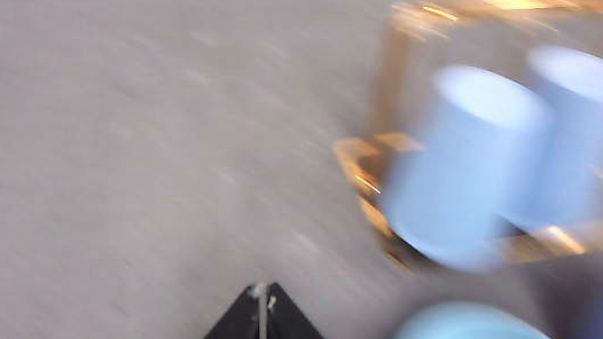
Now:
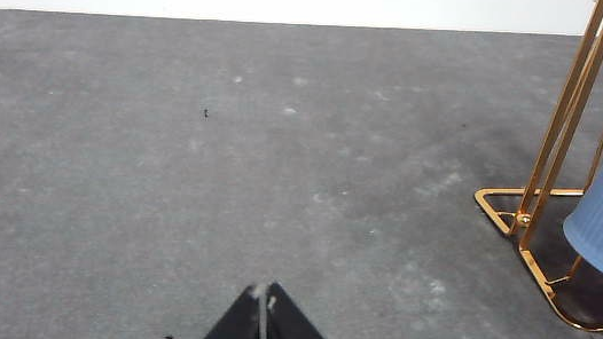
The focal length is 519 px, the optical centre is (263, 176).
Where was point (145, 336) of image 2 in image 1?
[86, 315]
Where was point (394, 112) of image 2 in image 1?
[277, 66]
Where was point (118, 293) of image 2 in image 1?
[62, 284]
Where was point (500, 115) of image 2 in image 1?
[366, 57]
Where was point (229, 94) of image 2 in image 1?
[131, 62]
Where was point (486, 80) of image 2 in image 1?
[361, 14]
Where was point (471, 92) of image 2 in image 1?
[346, 31]
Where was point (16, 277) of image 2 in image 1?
out of view
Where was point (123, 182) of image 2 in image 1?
[49, 179]
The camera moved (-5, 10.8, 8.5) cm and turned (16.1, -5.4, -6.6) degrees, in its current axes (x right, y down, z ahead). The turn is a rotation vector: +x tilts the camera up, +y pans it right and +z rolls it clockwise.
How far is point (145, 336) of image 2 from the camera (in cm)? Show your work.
Match in image 1: (86, 315)
Lens distortion: small
With the camera's turn undone = (86, 315) rotated by (-16.1, 5.4, 6.6) degrees = (97, 460)
Disparity in y = 460 - 336 = 124 px
Pixels from centre = 460 - 176 = 284 px
Depth = (focal length · move down - pixels from centre · move ahead) / disparity = (519 · 10.8 - 284 · 8.5) / 124 = (5605.2 - 2414) / 124 = 3191.2 / 124 = 25.7 cm
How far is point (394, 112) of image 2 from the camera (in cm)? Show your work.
Match in image 1: (277, 66)
Lens distortion: small
With the camera's turn undone = (277, 66) rotated by (-16.1, 5.4, 6.6) degrees = (330, 218)
Disparity in y = 218 - 112 = 106 px
Pixels from centre = 218 - 176 = 42 px
Depth = (focal length · move down - pixels from centre · move ahead) / disparity = (519 · 10.8 - 42 · 8.5) / 106 = (5605.2 - 357) / 106 = 5248.2 / 106 = 49.5 cm
